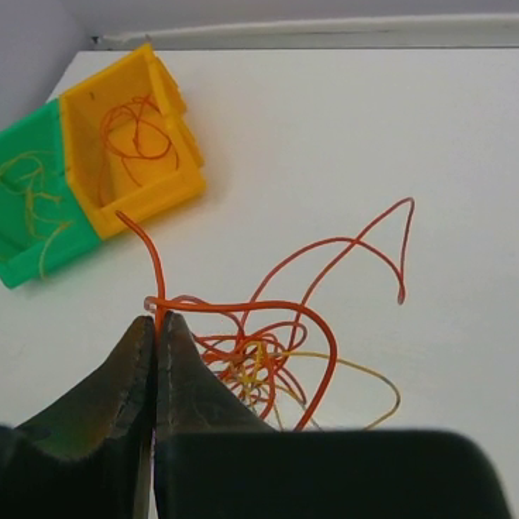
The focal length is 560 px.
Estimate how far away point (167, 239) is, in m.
0.55
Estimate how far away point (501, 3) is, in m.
0.49
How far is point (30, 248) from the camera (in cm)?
57.8
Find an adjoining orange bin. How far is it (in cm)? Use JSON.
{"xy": [131, 154], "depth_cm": 62.7}
